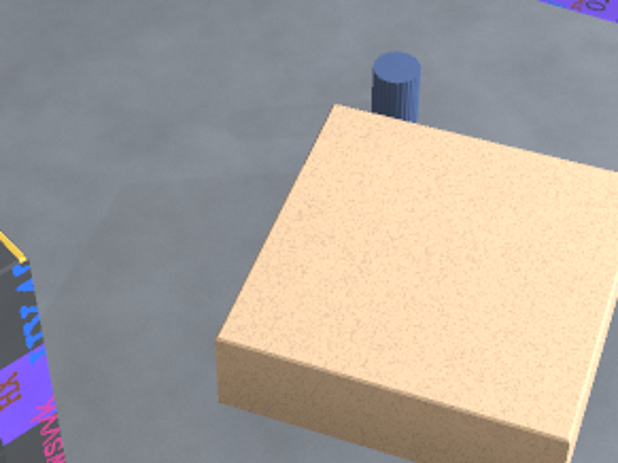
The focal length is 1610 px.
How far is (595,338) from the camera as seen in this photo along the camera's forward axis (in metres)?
0.527

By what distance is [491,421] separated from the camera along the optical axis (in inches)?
19.95

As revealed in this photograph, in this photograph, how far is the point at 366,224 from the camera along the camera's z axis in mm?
561

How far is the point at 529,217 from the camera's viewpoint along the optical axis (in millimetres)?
563

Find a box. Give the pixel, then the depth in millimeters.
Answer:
(434, 300), 538 millimeters

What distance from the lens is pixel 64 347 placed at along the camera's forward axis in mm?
569

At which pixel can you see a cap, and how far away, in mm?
[396, 86], 625 mm

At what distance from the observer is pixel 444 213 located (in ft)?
1.851

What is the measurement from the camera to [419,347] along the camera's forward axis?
1.721 feet

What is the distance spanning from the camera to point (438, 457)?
1.740 feet
